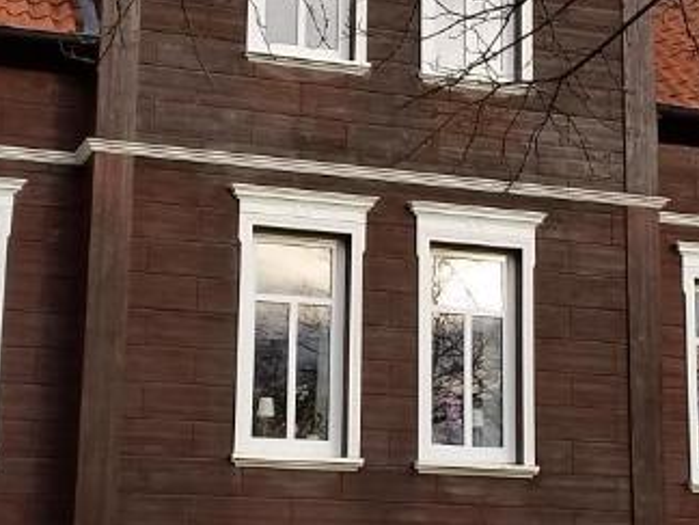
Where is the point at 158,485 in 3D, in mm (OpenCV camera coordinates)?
(-1544, 1795, 14529)

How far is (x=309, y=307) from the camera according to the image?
50.8 feet

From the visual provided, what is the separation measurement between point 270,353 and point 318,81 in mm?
2403

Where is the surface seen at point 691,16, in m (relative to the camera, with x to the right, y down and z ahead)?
(3.57, -2.57, 18.49)

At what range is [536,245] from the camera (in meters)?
16.1

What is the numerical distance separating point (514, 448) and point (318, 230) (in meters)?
2.61

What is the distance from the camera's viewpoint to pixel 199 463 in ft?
48.1

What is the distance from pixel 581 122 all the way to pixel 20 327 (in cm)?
541

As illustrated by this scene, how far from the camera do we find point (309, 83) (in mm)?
15506

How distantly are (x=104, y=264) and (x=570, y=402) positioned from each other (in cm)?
438

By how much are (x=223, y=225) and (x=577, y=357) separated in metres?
3.46

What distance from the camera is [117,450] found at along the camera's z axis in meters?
14.4

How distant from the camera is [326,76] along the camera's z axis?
15.6 m

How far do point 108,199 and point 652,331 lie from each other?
5.18m

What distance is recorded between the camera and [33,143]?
1497cm

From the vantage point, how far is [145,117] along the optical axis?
14884 millimetres

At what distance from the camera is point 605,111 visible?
16.5 metres

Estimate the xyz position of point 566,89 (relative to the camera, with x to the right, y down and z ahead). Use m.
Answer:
(1.95, -1.56, 16.01)
